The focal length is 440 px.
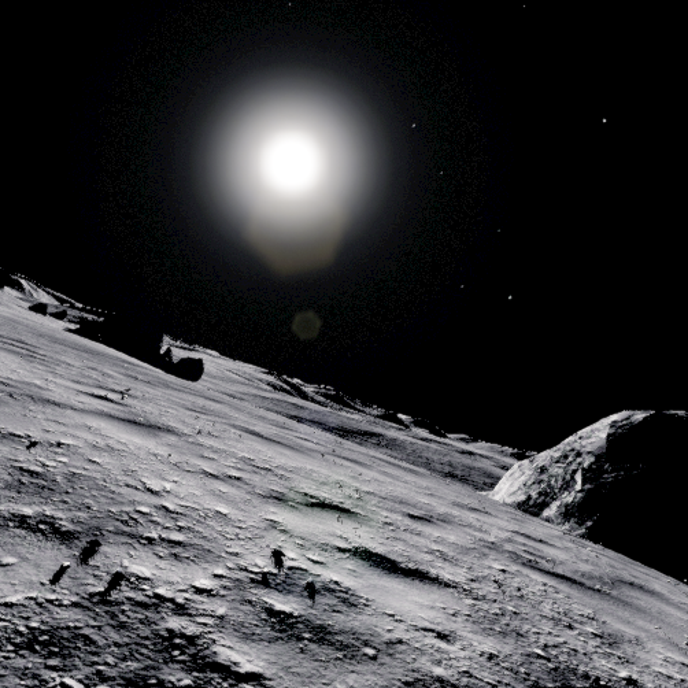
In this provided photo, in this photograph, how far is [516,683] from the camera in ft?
5.81

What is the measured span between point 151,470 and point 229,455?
1.51 m

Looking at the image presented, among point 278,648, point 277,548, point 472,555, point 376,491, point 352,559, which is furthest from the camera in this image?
point 376,491

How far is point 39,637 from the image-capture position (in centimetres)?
108

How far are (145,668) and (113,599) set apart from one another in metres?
0.33

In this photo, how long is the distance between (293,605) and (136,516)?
0.91 meters

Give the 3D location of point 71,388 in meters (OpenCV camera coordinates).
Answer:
(-3.34, 0.57, 5.09)

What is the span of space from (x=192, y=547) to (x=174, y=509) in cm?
47

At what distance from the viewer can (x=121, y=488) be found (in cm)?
234

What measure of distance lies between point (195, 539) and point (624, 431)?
13.7 metres

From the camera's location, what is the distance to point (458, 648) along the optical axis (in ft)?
6.16

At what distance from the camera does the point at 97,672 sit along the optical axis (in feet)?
3.39

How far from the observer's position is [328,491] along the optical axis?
431 centimetres

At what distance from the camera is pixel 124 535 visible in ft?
5.95

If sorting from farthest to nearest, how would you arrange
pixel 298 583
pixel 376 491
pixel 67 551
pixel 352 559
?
1. pixel 376 491
2. pixel 352 559
3. pixel 298 583
4. pixel 67 551

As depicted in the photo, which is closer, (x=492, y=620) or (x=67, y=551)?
(x=67, y=551)

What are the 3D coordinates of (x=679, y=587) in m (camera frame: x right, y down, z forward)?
(5.35, 3.96, 7.27)

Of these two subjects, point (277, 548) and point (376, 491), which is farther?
point (376, 491)

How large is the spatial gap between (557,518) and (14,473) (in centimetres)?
1238

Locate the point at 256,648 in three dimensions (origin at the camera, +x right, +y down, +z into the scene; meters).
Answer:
(-0.29, 1.01, 1.36)

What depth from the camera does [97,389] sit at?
18.7 ft

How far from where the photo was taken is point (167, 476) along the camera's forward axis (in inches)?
114

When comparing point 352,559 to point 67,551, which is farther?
point 352,559
